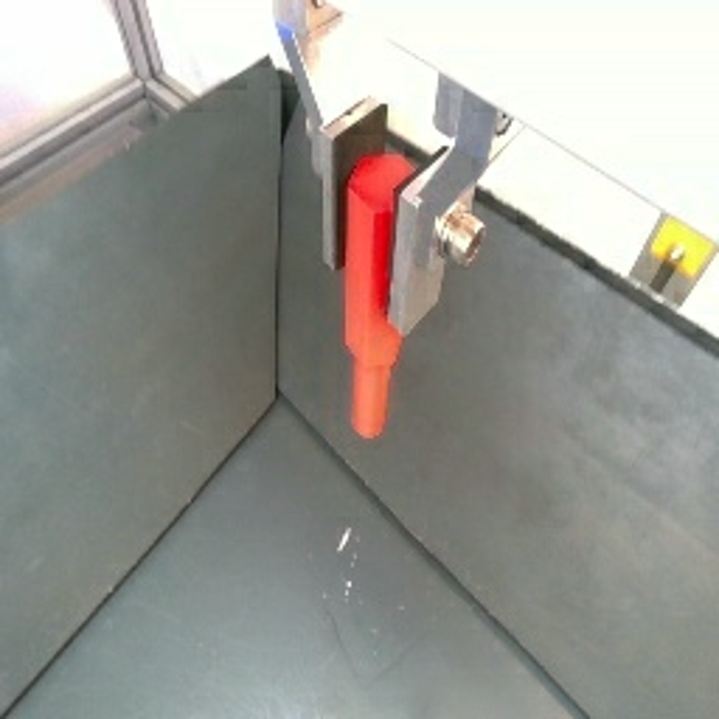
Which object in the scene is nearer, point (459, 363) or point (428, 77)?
point (459, 363)

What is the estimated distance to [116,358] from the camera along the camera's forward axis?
34.2cm

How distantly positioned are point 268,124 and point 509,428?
0.297 meters

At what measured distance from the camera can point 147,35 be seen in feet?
2.323

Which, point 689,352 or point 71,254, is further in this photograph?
point 71,254

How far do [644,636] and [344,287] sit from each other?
0.960ft

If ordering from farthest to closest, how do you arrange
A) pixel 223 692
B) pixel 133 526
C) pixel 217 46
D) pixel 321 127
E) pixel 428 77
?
pixel 217 46 → pixel 428 77 → pixel 133 526 → pixel 223 692 → pixel 321 127

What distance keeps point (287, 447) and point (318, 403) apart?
0.043 meters

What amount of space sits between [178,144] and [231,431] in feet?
0.624

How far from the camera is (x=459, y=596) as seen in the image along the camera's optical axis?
350 mm

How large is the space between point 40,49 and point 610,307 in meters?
0.795

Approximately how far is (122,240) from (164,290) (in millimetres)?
42

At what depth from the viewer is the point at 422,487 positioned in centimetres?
36.0

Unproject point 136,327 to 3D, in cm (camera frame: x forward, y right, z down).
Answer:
(35.0, -17.2, -2.1)

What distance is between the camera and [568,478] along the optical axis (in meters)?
0.310

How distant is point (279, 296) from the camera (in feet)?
1.400

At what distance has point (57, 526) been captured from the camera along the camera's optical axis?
32.2cm

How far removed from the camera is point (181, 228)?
370 millimetres

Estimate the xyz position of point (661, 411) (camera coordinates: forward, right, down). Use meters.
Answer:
(0.284, 0.203, 0.024)

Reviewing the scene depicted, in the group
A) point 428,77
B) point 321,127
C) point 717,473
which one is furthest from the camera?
point 428,77

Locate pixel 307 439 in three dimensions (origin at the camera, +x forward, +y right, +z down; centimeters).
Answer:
(41.3, -4.1, 5.4)

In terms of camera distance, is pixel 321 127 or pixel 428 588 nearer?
pixel 321 127

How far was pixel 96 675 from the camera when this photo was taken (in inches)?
12.71
